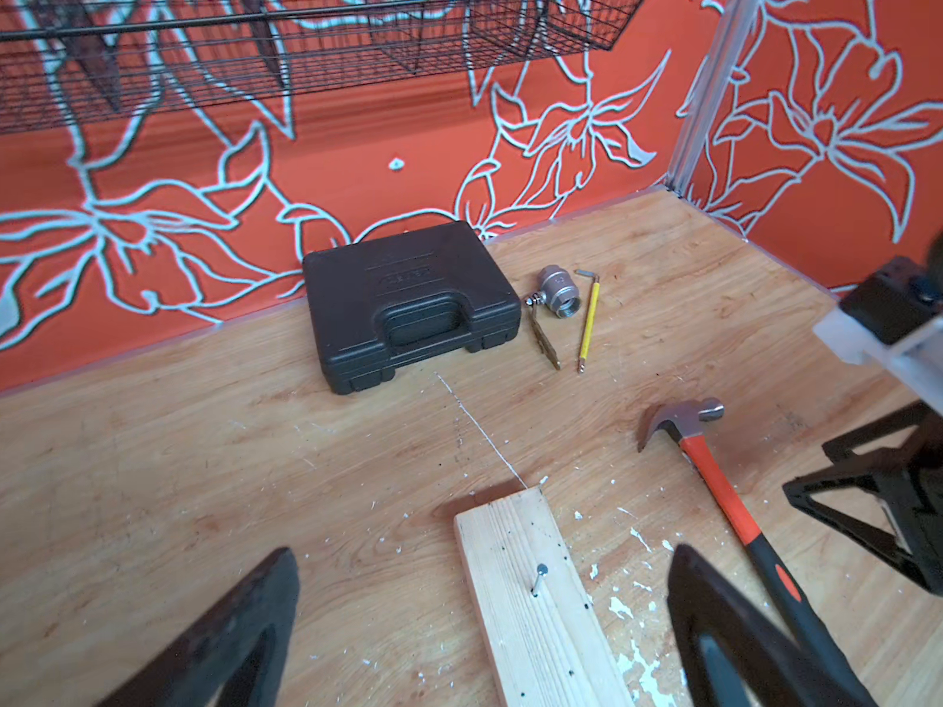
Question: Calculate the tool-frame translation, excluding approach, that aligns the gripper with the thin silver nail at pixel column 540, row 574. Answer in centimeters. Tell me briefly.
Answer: Go 3.8cm to the right and 15.6cm down.

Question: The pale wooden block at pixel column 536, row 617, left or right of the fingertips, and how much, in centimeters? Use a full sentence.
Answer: Relative to the jaws, the side-to-side position of the pale wooden block at pixel column 536, row 617 is 3.9cm to the right.

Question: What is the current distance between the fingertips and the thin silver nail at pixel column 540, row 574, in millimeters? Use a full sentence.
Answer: The distance from the fingertips to the thin silver nail at pixel column 540, row 574 is 192mm.

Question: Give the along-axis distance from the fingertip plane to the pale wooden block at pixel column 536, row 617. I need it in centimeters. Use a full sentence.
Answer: In the gripper's forward direction, the gap from the tips to the pale wooden block at pixel column 536, row 617 measures 11.0cm.

